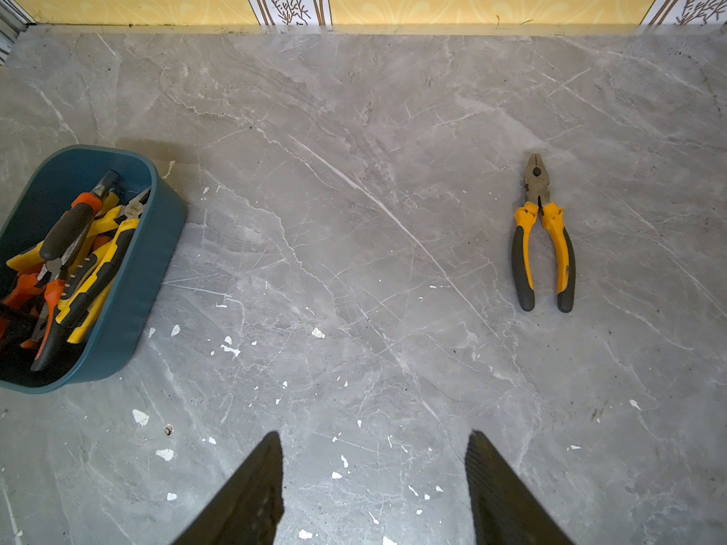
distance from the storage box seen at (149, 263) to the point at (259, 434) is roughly 214 mm
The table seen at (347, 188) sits 379 mm from the camera.
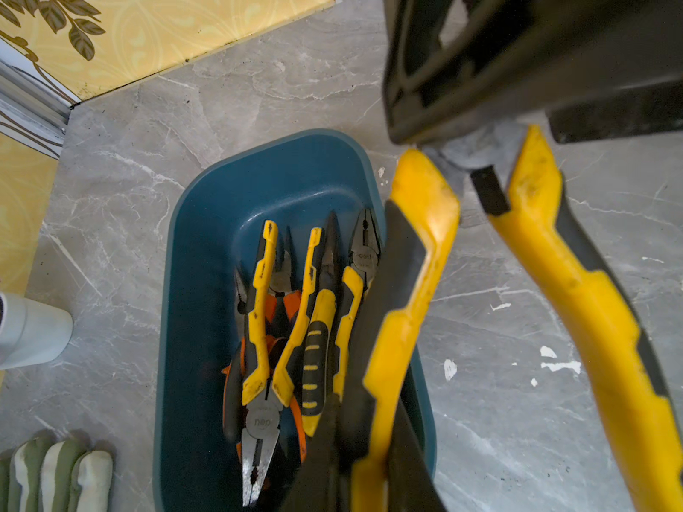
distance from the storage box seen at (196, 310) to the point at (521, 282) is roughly 248 mm
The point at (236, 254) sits 279 mm from the camera.
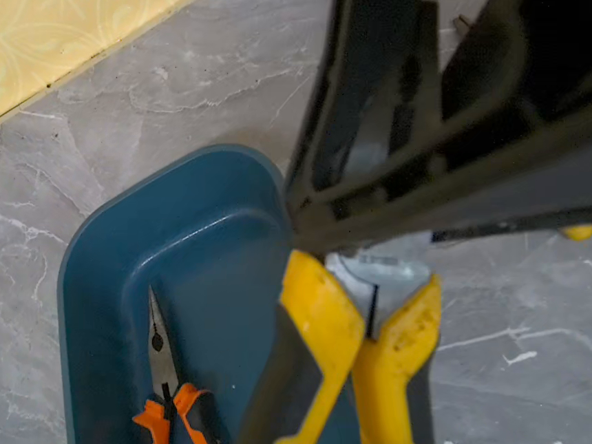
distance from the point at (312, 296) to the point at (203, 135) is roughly 313 mm
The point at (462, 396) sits 270 mm from the camera.
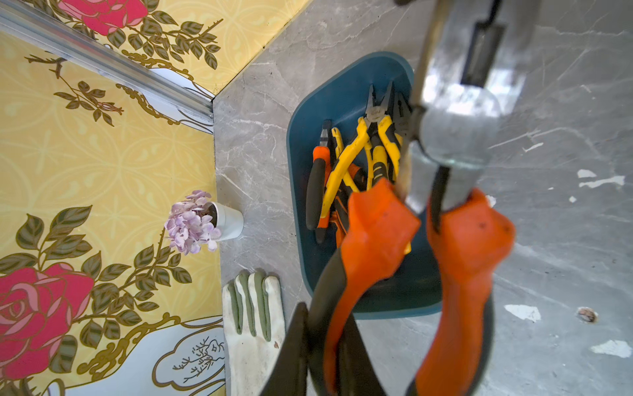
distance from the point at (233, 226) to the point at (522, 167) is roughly 407 mm
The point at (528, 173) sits 199 mm from the camera.
